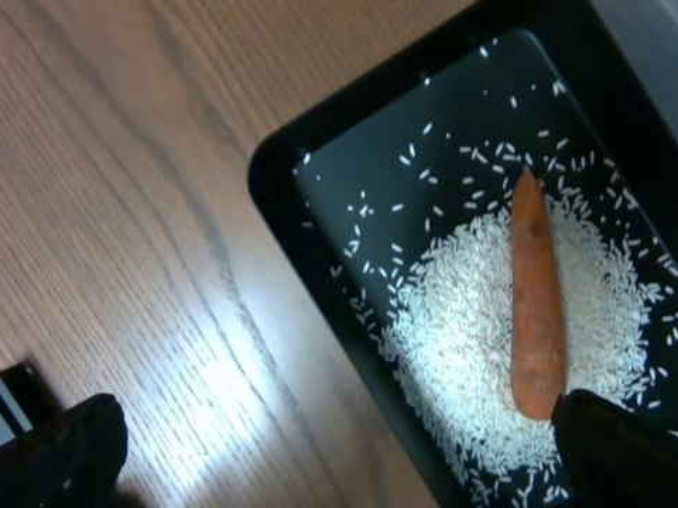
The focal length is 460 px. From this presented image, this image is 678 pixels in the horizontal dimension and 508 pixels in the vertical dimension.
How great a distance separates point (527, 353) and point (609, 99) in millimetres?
137

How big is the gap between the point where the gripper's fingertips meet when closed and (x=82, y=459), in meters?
0.047

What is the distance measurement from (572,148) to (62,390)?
1.107ft

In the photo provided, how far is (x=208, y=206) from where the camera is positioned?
27.2 centimetres

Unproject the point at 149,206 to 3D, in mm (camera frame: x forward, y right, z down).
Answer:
(276, -115, -29)

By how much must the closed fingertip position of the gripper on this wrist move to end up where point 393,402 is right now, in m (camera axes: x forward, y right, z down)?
(0.165, 0.032, 0.051)

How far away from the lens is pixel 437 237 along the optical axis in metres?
0.258

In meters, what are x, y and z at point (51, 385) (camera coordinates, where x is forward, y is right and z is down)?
(0.288, -0.183, 0.084)

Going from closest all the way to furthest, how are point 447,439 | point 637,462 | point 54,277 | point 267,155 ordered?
point 637,462 < point 267,155 < point 447,439 < point 54,277

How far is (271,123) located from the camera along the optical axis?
26.5 centimetres

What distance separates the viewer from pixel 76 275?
282 mm

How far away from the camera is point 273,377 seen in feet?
0.900

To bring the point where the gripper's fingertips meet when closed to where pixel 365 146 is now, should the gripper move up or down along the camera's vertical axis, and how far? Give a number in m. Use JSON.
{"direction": "up", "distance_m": 0.095}

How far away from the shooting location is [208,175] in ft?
0.889

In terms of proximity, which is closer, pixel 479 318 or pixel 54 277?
pixel 479 318

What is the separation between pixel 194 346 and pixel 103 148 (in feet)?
0.433

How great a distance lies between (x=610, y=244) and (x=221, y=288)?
0.222 meters

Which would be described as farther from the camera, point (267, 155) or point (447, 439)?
point (447, 439)

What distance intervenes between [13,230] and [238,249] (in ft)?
0.479

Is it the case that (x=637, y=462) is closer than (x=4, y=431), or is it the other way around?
(x=637, y=462)

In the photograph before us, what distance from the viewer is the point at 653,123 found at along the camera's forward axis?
0.733ft

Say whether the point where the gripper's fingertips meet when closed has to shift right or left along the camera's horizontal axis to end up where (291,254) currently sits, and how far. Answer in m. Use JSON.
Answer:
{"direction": "left", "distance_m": 0.024}

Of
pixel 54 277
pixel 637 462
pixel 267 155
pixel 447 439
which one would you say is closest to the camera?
pixel 637 462

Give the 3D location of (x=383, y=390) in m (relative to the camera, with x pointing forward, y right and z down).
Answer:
(0.259, 0.025, 0.077)

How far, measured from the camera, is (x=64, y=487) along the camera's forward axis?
0.264 feet

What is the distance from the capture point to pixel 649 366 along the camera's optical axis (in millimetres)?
252

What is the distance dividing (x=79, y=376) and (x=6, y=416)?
4.5 centimetres
